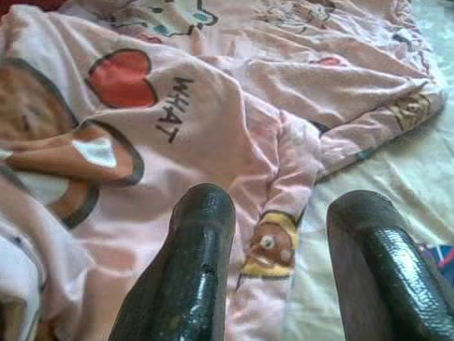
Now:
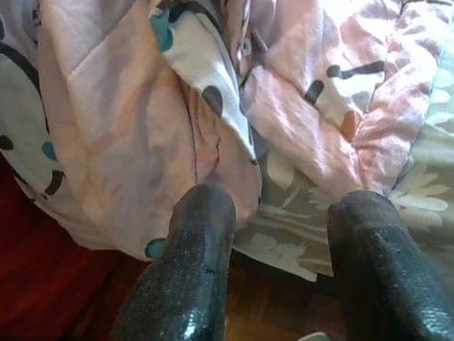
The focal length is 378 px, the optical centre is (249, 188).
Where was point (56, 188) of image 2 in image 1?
out of view
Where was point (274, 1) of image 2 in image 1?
[80, 304]
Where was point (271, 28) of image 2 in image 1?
[78, 332]
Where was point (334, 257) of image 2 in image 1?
on the gripper
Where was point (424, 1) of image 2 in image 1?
[259, 277]
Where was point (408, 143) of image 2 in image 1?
out of view
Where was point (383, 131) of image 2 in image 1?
out of view
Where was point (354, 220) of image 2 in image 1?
on the gripper
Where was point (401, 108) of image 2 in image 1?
out of view
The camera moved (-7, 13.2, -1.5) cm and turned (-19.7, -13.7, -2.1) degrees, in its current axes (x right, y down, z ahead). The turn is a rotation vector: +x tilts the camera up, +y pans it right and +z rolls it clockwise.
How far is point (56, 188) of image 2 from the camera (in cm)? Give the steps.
In image 1: out of view, so can't triangulate
Depth by eye ≈ 41.5 cm
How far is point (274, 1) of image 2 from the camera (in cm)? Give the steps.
In image 1: (80, 304)
Lens distortion: small
Corrected for the turn = (80, 304) rotated by (19.7, 13.7, 2.1) degrees = (183, 163)
Disparity in y = 163 - 1 = 162 px
Pixels from centre = 163 - 188 = -25 px
Depth = (focal length · move down - pixels from centre · move ahead) / disparity = (378 · 13.2 - (-25) · (-1.5)) / 162 = (4989.6 - 37.5) / 162 = 4952.1 / 162 = 30.6 cm
